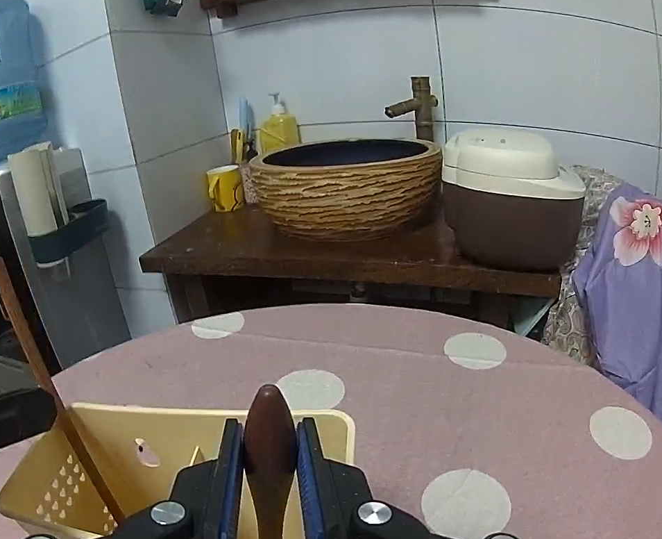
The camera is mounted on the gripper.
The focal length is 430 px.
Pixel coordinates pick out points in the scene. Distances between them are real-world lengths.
how far is it point <103, 74> to point <433, 408>
=> 84.8 cm.
For this image, determine the depth of point <427, 471>.
=> 30.5 cm.
quick check: point <268, 367> or point <333, 503> closer to cam?
=> Point <333, 503>.
dist point <12, 352> to point <427, 471>?
=> 95.9 cm.
Could you estimate how far point <12, 352> is from the camera?
=> 78.8 cm.
Please compute the straight-line distance between point <135, 321> and point <268, 367>.
=> 70.0 cm.
What's the depth of point <103, 74> in this frame?
=> 72.7 cm.
